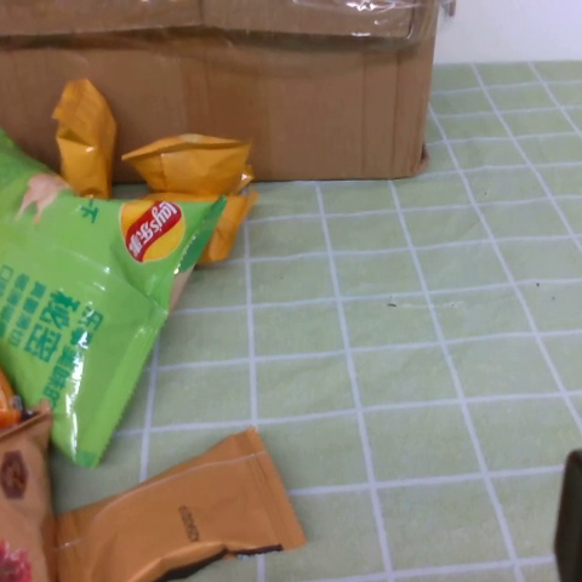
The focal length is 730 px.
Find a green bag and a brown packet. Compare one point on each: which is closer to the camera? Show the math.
Green bag: at (67, 275), depth ≈ 31.0 cm
Brown packet: at (218, 506), depth ≈ 27.0 cm
Compare the depths: 27.0 < 31.0
Closer: brown packet
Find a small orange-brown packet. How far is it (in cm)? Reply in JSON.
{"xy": [86, 133], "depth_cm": 39.4}
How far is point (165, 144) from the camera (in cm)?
39.4
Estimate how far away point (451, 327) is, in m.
0.37
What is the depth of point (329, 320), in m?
0.38
